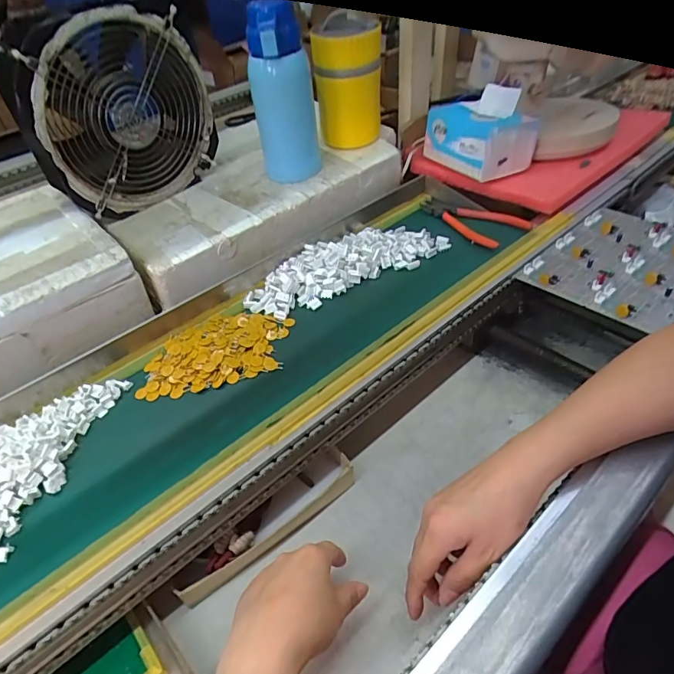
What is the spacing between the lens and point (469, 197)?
0.65m

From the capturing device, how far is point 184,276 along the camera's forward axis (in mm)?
552

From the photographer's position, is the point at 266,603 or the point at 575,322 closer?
the point at 266,603

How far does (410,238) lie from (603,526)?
37.5 centimetres

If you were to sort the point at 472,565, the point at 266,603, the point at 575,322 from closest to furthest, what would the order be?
the point at 266,603 < the point at 472,565 < the point at 575,322

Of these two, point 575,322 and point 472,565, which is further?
point 575,322

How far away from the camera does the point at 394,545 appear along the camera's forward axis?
1.456 feet

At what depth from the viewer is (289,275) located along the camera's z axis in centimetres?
55.5

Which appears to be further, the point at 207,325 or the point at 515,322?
the point at 515,322

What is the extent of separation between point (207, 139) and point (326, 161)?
0.17 meters

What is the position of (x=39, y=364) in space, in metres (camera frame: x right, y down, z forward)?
(-0.324, 0.029, 0.493)

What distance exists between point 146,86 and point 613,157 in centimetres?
62.8

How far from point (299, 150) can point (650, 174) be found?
1.729ft

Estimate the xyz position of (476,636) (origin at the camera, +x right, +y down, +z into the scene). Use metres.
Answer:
(0.085, 0.184, 0.292)

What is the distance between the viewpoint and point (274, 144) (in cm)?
66.4

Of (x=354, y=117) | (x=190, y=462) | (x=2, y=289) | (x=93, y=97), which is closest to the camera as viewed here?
(x=190, y=462)

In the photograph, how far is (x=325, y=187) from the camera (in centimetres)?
62.9

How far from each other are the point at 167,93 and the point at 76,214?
190 millimetres

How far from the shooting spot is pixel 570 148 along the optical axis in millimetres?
646

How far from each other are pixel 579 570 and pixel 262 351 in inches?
12.66

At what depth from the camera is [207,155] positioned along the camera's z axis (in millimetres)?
647

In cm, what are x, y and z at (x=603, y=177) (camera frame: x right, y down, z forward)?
(36.5, -21.9, 66.5)

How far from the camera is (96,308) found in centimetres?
51.0
